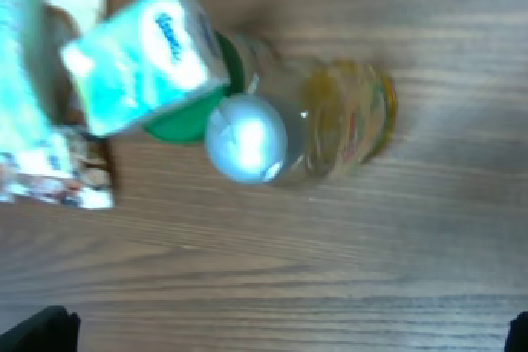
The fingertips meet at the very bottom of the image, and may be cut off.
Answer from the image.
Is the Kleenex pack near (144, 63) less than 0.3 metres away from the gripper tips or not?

Yes

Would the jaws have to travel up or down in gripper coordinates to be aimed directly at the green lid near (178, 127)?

Move down.

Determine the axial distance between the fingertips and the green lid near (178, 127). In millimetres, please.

Looks like 177 millimetres.

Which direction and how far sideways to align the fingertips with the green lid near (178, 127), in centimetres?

From here, 6.9 centimetres left.

